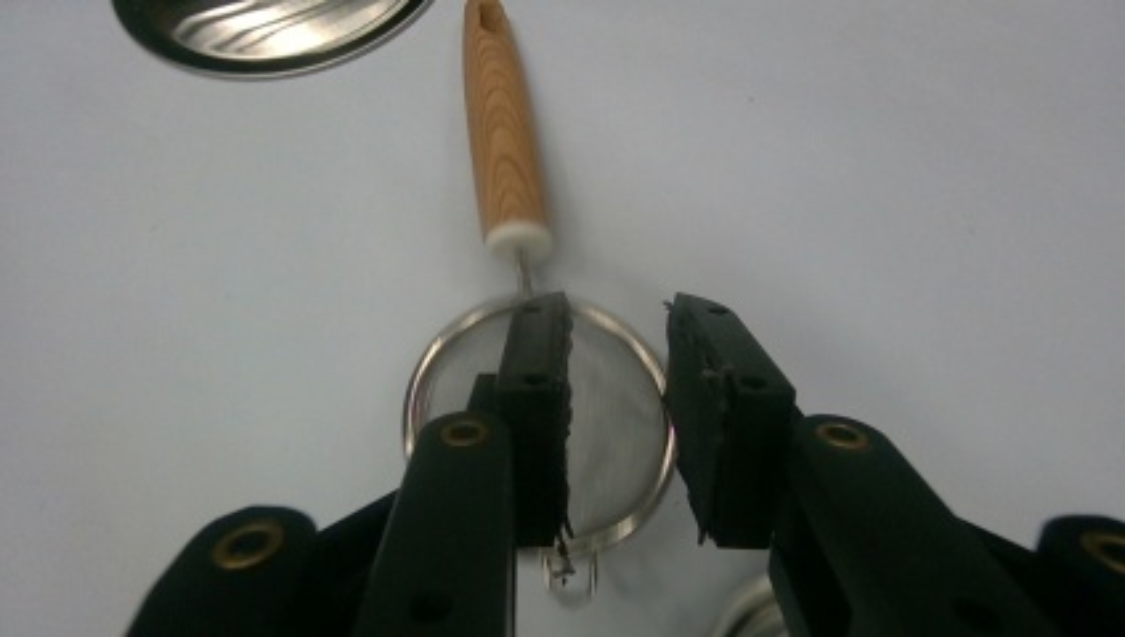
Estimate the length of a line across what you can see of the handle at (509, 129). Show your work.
Physical span ≈ 2.0 cm
Endpoints: (471, 136), (531, 126)
Span in the image = √((531 - 471)² + (136 - 126)²) = 61 px
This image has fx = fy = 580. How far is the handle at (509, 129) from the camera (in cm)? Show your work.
Distance from the camera = focal length × physical span / span in the image = 580 × 2.0 / 61 = 19.0 cm
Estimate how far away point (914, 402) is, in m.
0.176
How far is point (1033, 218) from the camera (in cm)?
20.0
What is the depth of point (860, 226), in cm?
19.9
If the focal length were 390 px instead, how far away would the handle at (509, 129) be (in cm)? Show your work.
Distance from the camera = focal length × physical span / span in the image = 390 × 2.0 / 61 = 12.8 cm
